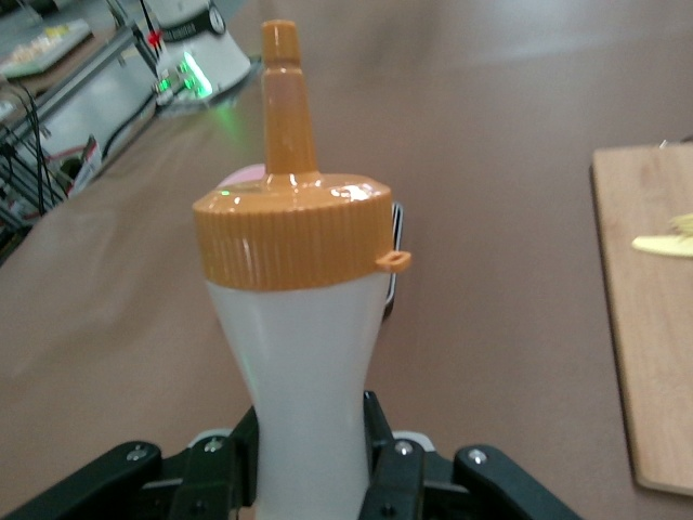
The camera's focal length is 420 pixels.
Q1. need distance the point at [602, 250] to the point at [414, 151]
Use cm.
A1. Best guess: 27.4cm.

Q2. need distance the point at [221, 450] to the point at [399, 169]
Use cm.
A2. Best guess: 48.1cm.

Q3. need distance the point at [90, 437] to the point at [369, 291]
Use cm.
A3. Best guess: 46.4cm.

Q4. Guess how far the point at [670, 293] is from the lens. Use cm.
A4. Around 33.0cm.

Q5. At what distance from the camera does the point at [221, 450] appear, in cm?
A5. 11.7cm.

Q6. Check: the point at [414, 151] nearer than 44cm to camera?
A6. No

